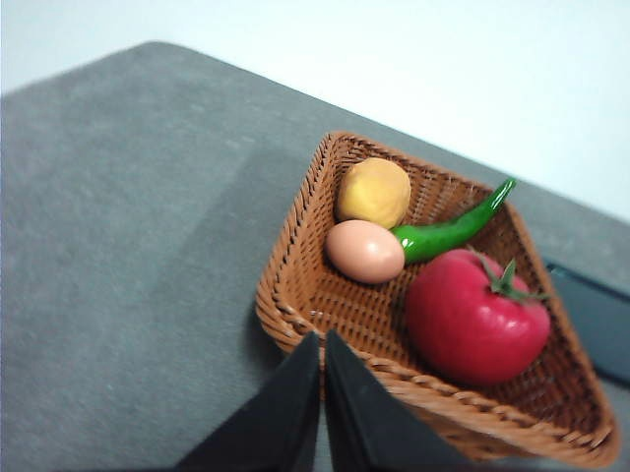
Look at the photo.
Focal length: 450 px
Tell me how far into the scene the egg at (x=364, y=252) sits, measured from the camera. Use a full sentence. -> In this image, the depth of the egg at (x=364, y=252) is roughly 31.2 centimeters.
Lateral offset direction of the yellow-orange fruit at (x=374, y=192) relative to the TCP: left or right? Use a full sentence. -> With respect to the fingers, the yellow-orange fruit at (x=374, y=192) is located on the right.
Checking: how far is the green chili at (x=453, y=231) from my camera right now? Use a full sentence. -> In this image, the depth of the green chili at (x=453, y=231) is roughly 39.3 centimeters.
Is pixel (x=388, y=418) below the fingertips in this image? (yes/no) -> Yes.
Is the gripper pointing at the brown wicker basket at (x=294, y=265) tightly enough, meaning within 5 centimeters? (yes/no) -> yes
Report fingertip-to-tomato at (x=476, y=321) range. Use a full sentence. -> Distance from the claw tips to the tomato at (x=476, y=321) is estimated at 15.1 centimeters.
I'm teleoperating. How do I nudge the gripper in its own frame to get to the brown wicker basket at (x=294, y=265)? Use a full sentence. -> It's 1.7 centimeters left, 3.3 centimeters down and 12.5 centimeters forward in the gripper's frame.
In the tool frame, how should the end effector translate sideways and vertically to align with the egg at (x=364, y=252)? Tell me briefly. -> Move the gripper 2.9 centimeters right and 4.9 centimeters down.
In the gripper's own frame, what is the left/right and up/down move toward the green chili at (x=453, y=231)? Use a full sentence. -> It's 11.4 centimeters right and 6.3 centimeters down in the gripper's frame.
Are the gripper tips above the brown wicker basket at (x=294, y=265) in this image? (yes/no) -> No.
